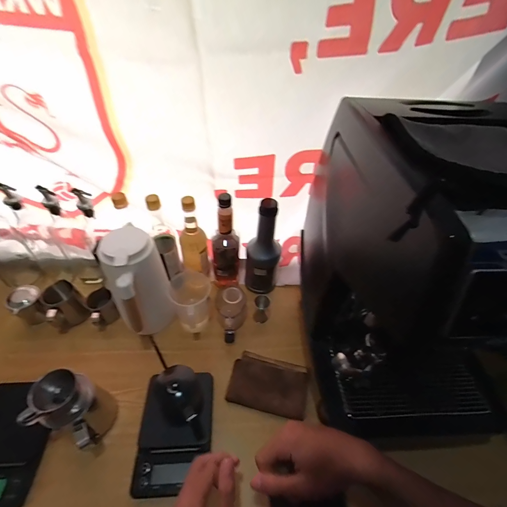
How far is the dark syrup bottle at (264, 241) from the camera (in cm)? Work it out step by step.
Edge pixels: (266, 197), (261, 294)
Physical span ≈ 23.9 cm
Apparent span = sqrt((266 - 261)^2 + (294 - 197)^2) = 97 px
Focal length ≈ 280 px
Depth = focal length * physical span / apparent span = 280 * 23.9 / 97 = 69.0 cm
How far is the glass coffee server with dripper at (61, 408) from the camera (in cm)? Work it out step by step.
Edge pixels: (29, 390), (114, 424)
Physical span ≈ 15.4 cm
Apparent span = sqrt((114 - 29)^2 + (424 - 390)^2) = 92 px
Depth = focal length * physical span / apparent span = 280 * 15.4 / 92 = 46.9 cm
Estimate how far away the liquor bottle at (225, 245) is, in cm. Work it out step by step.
Edge pixels: (223, 192), (227, 286)
Physical span ≈ 22.8 cm
Apparent span = sqrt((227 - 223)^2 + (286 - 192)^2) = 94 px
Depth = focal length * physical span / apparent span = 280 * 22.8 / 94 = 67.9 cm
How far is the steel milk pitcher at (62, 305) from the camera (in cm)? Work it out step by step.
Edge pixels: (51, 284), (74, 326)
Physical span ≈ 11.0 cm
Apparent span = sqrt((74 - 51)^2 + (326 - 284)^2) = 48 px
Depth = focal length * physical span / apparent span = 280 * 11.0 / 48 = 64.2 cm
